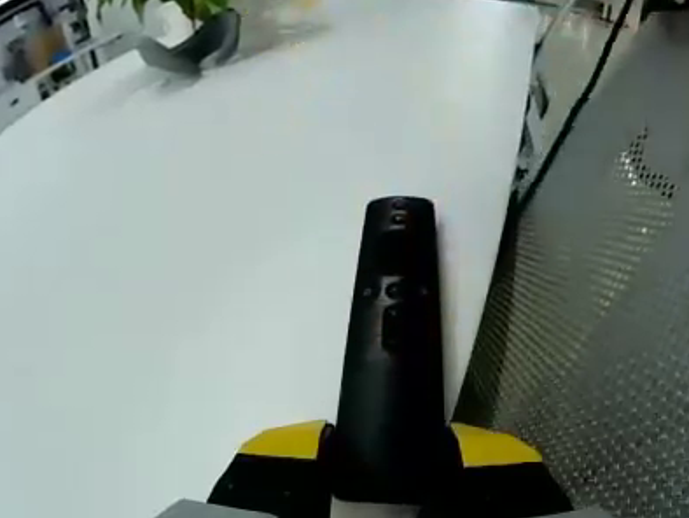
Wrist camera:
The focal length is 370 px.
Between the slim black bar-shaped remote control seen at column 390, row 342 and pixel column 173, row 305, the object deeper in the scene is pixel column 173, row 305.
Between pixel column 161, row 443 and the white tabletop seen at column 128, row 245, the object deeper in the scene is the white tabletop seen at column 128, row 245.
Between pixel column 394, row 28 and pixel column 661, row 375, the object deeper in the scene is pixel column 394, row 28.
Between pixel column 158, row 319 and pixel column 441, row 319, the object deeper in the scene is pixel column 158, row 319.
The scene depth at pixel column 457, row 434 is 0.092 m.
The slim black bar-shaped remote control seen at column 390, row 342 and the white tabletop seen at column 128, row 245 are 0.190 m apart.
The distance of pixel column 158, row 319 from pixel column 457, row 434 is about 0.154 m.
Pixel column 661, row 375 and pixel column 161, row 443 are 0.190 m apart.
